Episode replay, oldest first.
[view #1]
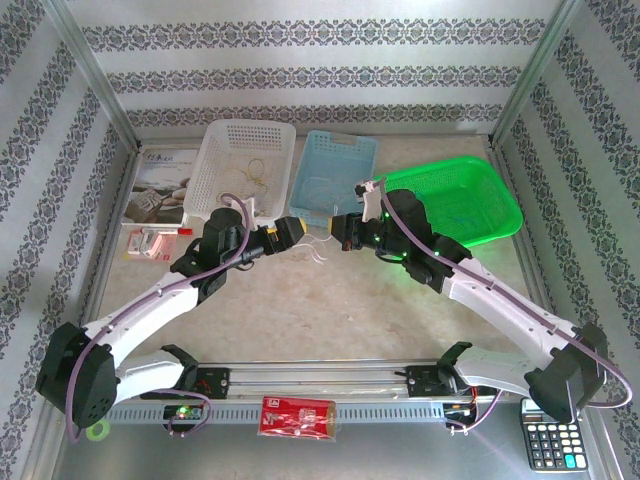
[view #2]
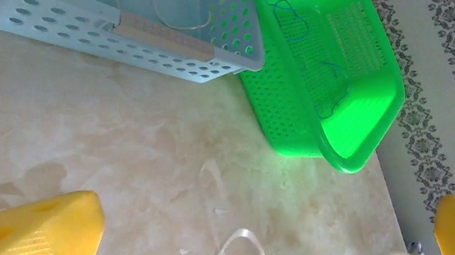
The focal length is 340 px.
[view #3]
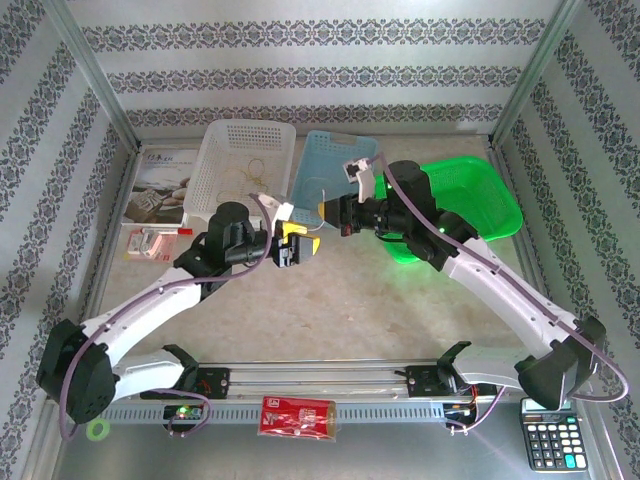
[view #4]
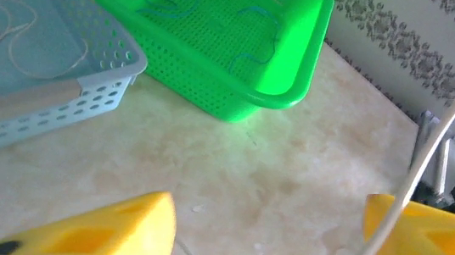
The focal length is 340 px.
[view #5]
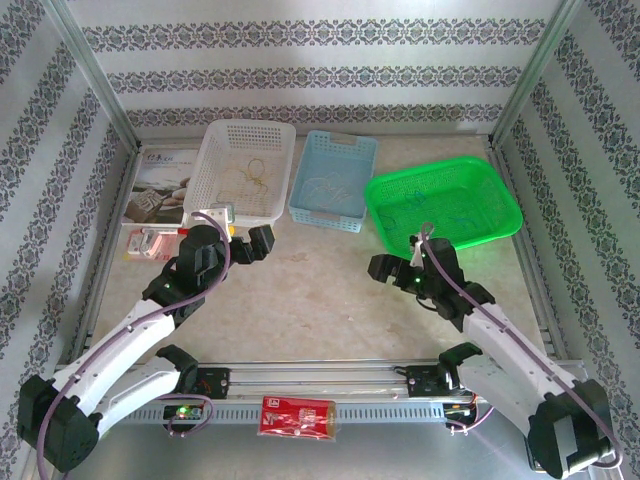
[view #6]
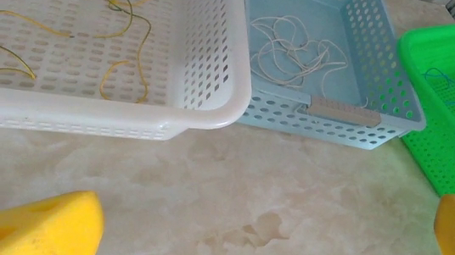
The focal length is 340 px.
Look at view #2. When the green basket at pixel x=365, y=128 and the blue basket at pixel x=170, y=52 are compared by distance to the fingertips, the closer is the blue basket.
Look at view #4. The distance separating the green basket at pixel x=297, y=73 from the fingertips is 0.304 m.
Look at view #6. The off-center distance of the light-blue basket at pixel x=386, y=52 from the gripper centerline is 0.154 m right.
